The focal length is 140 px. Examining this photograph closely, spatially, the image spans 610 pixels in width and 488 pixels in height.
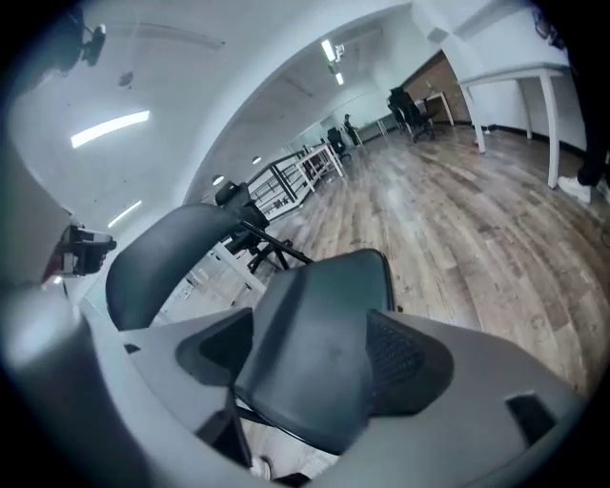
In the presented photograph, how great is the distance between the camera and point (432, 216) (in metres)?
0.762

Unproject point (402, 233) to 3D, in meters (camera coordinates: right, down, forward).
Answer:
(0.624, -0.055, 0.836)

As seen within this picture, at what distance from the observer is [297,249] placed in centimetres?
150.7

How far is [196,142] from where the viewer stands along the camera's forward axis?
2522 mm

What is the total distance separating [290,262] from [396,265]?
938 millimetres

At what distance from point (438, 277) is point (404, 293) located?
0.576 ft

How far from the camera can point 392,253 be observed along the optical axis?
2.554 ft

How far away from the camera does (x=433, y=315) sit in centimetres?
41.7

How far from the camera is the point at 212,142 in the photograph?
2.470 metres

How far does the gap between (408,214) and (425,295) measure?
2.114ft

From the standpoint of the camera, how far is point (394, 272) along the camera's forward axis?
680 millimetres

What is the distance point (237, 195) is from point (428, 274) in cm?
193.4

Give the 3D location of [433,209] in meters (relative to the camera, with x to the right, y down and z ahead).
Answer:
(0.875, -0.224, 0.796)

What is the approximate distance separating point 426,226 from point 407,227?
0.125 metres

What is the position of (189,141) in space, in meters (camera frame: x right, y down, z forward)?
(-2.892, -2.463, 2.522)

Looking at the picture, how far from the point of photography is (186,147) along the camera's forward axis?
2.640 meters

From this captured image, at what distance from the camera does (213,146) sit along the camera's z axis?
257.9 cm
